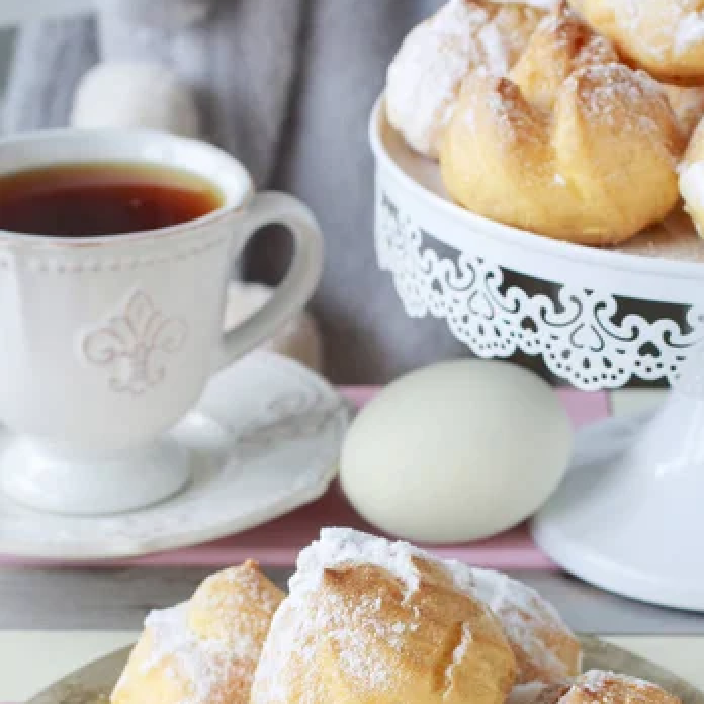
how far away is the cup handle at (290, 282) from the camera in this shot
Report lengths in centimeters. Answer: 73.8 centimeters
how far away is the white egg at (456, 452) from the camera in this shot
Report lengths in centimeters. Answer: 66.8 centimeters
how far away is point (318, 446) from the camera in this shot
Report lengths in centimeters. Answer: 72.2 centimeters
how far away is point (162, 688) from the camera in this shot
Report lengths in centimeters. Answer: 54.7 centimeters
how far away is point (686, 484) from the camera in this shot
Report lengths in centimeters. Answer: 67.3 centimeters
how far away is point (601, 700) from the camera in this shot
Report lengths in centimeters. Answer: 51.8 centimeters
